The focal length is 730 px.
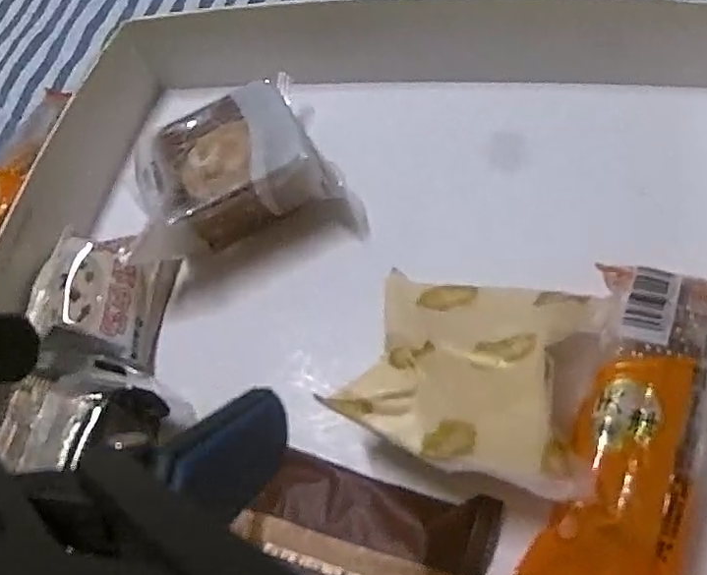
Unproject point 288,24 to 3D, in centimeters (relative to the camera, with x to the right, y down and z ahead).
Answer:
(-3.6, -12.9, 34.6)

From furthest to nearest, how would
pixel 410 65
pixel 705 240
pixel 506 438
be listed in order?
pixel 410 65 → pixel 705 240 → pixel 506 438

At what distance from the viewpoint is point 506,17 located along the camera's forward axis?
0.312 m

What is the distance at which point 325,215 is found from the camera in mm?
320

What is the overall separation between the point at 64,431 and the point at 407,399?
0.425 feet

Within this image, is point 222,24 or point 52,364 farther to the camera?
point 222,24

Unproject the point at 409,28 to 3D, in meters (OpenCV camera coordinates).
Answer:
(0.024, -0.122, 0.331)

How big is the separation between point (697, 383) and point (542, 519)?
2.71 inches

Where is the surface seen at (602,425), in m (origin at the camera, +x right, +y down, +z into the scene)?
(0.075, 0.044, 0.213)

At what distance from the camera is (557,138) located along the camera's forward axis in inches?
12.32

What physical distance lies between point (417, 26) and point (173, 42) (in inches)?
5.28

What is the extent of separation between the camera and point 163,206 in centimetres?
29.7

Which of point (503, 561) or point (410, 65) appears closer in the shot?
point (503, 561)

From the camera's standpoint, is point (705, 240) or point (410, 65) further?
point (410, 65)

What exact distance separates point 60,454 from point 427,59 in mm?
242

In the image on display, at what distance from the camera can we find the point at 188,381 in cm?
29.4

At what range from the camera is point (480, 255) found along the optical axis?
11.50 inches

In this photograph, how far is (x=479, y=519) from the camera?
23.2 cm

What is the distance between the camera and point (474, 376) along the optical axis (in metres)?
0.226

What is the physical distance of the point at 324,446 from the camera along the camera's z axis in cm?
26.6

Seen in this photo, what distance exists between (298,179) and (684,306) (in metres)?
0.158

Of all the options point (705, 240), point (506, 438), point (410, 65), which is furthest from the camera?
point (410, 65)

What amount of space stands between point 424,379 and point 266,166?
0.114 m
